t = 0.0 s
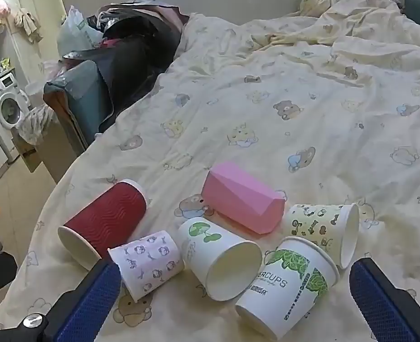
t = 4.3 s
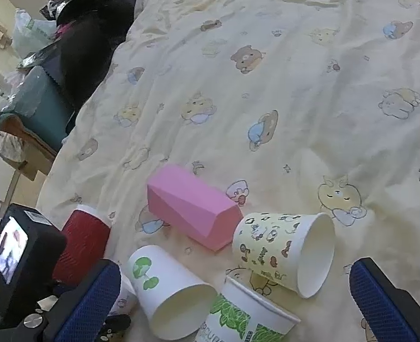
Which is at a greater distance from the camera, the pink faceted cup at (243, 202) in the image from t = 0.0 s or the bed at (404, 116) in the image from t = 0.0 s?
the bed
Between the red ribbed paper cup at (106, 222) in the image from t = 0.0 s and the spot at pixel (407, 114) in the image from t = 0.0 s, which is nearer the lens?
the red ribbed paper cup at (106, 222) in the image from t = 0.0 s
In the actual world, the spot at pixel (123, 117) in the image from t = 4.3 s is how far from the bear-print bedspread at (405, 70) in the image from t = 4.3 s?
464 mm
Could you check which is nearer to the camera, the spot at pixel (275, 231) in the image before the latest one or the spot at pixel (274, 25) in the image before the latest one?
the spot at pixel (275, 231) in the image before the latest one
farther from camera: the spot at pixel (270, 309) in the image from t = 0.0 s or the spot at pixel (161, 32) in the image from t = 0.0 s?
the spot at pixel (161, 32) in the image from t = 0.0 s
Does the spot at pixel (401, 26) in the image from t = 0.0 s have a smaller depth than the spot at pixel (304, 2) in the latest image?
no
